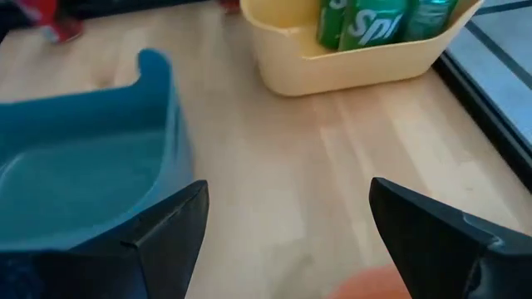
The side of the gripper that the blue bin located at (95,146) is on is the left.
In its own frame, the gripper should go toward the yellow bin located at (303,70) by 3 centimetres to the right and 3 centimetres up.
In the pointing direction, the distance still to close between the jaws and the yellow bin located at (303,70) is 23 centimetres.
The forward offset of the blue bin located at (95,146) from the gripper's fingertips along the tool axis is 23 centimetres.
